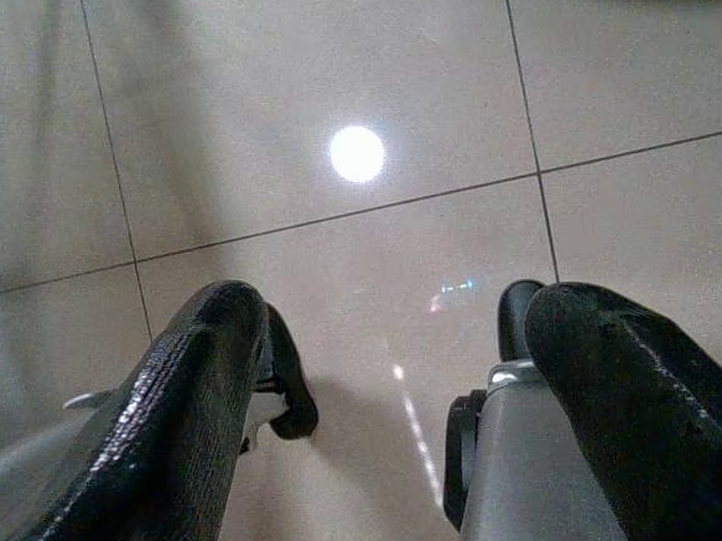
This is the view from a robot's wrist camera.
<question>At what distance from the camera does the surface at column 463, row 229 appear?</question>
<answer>23.5 in.</answer>
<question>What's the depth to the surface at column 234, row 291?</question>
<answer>3.7 in.</answer>
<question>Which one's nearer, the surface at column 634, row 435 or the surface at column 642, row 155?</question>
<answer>The surface at column 634, row 435.</answer>
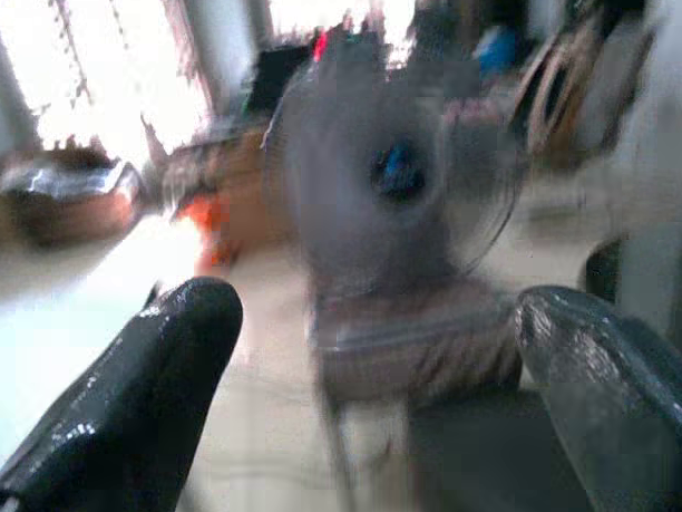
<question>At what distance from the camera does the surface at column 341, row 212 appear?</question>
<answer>32.3 in.</answer>
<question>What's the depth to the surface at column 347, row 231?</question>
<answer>33.1 in.</answer>
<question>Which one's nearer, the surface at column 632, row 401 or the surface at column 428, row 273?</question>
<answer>The surface at column 632, row 401.</answer>
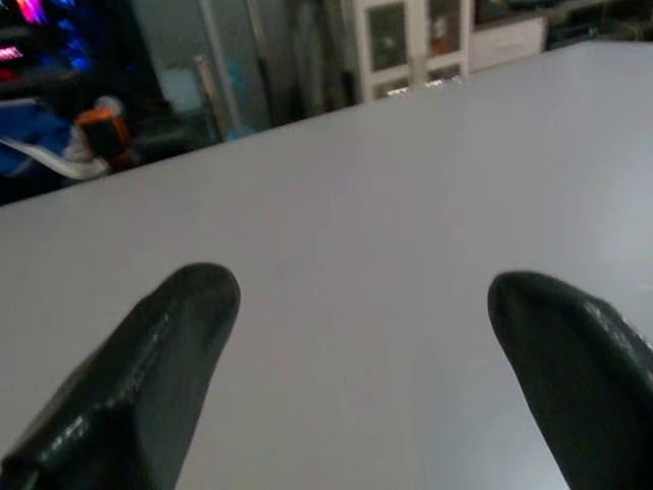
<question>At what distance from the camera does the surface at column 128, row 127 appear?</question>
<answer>31.2 in.</answer>
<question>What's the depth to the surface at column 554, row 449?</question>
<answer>3.1 in.</answer>
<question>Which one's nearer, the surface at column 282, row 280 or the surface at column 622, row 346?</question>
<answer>The surface at column 622, row 346.</answer>
